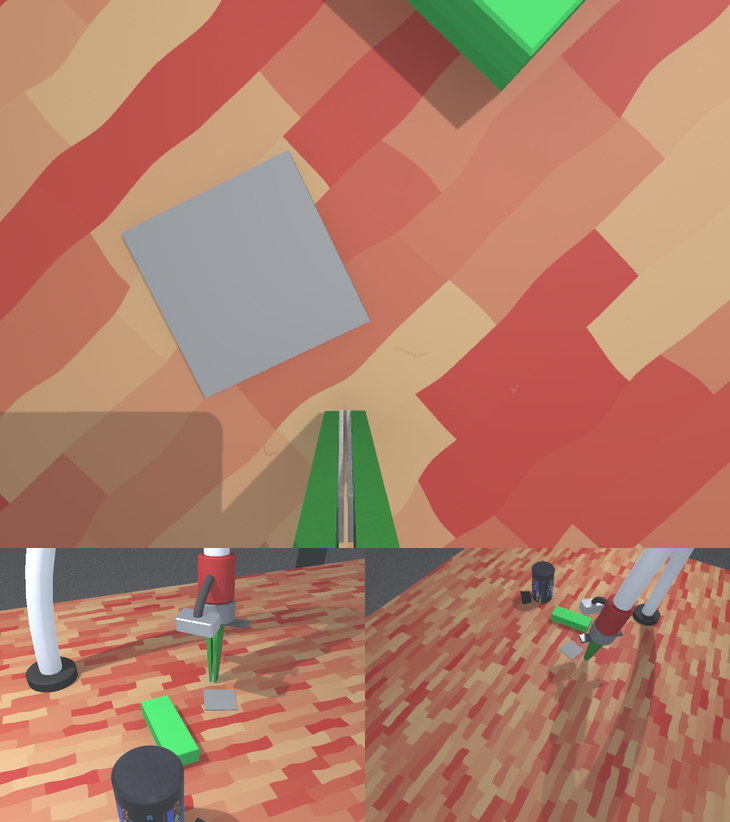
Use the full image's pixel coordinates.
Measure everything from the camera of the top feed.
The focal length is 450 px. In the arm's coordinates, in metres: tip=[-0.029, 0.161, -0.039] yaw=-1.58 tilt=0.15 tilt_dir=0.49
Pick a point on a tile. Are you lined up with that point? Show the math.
Tile: pixel (246, 274)
Spot straight below the gripper: (345, 426)
Gap right in the picture ≈ -0.027 m
Gap up in the picture ≈ 0.047 m
Picture right, in the arm's axes = (cos(yaw), sin(yaw)) = (cos(-1.58), sin(-1.58)) = (-0.009, -1.000)
Picture up, in the arm's axes = (-sin(yaw), cos(yaw)) = (1.000, -0.009)
Move = gap right * picture right + gap up * picture up = -0.027 * (-0.009, -1.000) + 0.047 * (1.000, -0.009) = (0.047, 0.027) m
Target = tip + move = (-0.029, 0.161) + (0.047, 0.027) = (0.018, 0.188) m
Length of the move = sqrt(0.047^2 + 0.027^2) = 0.054 m
Lined up (within 0.02 m)? 0.054 >= 0.02, so no
